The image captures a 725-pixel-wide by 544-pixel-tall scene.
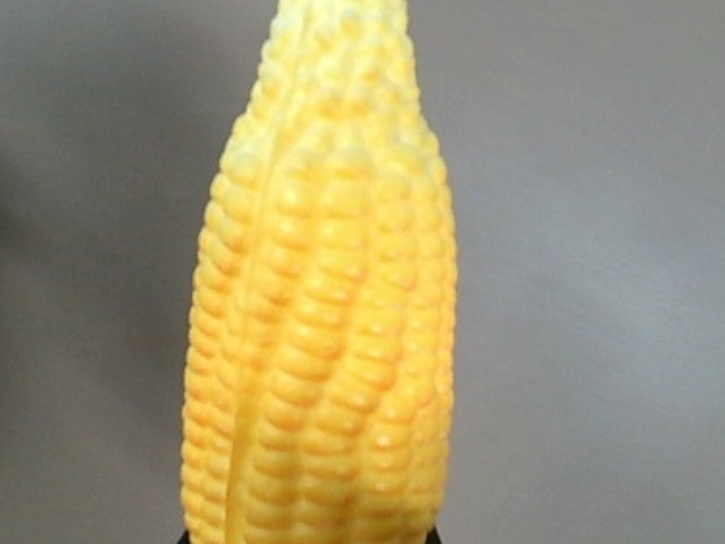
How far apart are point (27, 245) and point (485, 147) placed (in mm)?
200

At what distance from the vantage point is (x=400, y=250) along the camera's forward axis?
11.2 cm

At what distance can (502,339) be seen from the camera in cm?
32.1

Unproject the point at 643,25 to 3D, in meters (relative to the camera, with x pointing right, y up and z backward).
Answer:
(0.114, 0.100, -0.298)

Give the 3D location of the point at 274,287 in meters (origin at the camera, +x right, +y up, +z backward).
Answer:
(-0.013, -0.002, -0.113)

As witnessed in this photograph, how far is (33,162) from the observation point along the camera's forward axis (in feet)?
1.033

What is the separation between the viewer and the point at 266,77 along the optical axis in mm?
123

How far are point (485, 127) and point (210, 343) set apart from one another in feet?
0.693

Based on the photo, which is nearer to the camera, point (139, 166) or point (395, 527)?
point (395, 527)

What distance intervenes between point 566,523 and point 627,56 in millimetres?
204

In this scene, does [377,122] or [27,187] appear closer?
[377,122]

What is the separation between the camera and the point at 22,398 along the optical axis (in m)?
0.332

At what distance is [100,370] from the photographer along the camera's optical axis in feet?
1.079

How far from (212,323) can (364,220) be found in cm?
3.2

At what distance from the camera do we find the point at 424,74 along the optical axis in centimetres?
30.4

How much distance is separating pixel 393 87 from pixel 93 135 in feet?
0.753

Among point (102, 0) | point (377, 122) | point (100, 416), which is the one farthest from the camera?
point (100, 416)

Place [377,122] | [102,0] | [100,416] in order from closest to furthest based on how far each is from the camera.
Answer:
[377,122]
[102,0]
[100,416]

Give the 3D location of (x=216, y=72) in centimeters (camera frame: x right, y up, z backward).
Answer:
(-6.1, 8.3, -30.7)

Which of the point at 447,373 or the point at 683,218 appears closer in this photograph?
the point at 447,373

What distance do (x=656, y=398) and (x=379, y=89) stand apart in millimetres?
256

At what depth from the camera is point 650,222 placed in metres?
0.311

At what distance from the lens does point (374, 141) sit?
113mm
